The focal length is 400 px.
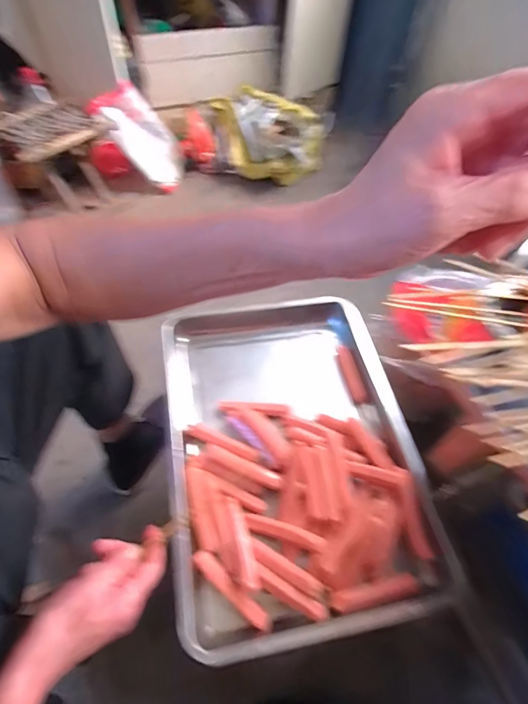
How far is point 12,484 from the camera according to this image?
42.6cm

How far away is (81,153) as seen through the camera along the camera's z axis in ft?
3.812

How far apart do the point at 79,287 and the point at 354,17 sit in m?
1.601

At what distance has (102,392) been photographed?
571 mm

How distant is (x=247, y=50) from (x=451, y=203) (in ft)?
4.971

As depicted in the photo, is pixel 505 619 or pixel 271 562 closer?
pixel 271 562

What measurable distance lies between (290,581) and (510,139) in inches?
18.83

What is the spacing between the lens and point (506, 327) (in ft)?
1.227

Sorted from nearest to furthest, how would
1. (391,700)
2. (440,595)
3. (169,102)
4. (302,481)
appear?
(440,595)
(302,481)
(391,700)
(169,102)

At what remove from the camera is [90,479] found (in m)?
0.791

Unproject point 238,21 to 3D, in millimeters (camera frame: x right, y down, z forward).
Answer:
(-81, -1056, 1282)

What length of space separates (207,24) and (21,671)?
1.596m

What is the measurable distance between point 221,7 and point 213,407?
1304 millimetres

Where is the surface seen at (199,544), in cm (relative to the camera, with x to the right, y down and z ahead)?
(-8.2, 24.6, 51.2)

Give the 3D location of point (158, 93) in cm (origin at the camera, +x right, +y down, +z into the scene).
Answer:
(-35.5, -86.7, 134.8)

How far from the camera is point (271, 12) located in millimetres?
1296

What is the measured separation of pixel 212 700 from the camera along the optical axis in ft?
2.060

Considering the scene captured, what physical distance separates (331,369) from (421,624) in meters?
0.461

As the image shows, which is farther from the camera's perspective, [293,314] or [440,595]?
[293,314]

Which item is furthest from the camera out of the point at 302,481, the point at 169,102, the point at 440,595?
the point at 169,102

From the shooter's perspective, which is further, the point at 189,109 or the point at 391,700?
the point at 189,109

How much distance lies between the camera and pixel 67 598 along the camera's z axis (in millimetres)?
335

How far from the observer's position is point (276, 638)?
1.437 feet
